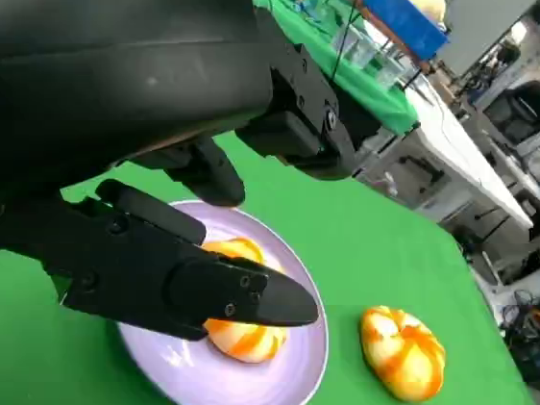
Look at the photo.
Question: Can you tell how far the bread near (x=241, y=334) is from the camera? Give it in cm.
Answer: Looks like 28.8 cm.

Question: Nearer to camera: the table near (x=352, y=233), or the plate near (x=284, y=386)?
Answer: Looks like the plate.

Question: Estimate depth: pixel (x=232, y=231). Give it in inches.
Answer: 15.2 in, roughly.

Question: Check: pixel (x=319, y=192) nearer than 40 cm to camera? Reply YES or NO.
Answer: NO.

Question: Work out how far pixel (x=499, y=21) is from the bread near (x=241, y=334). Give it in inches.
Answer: That's roughly 50.5 in.

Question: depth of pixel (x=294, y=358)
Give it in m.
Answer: Pixel (x=294, y=358) sits about 0.328 m away.

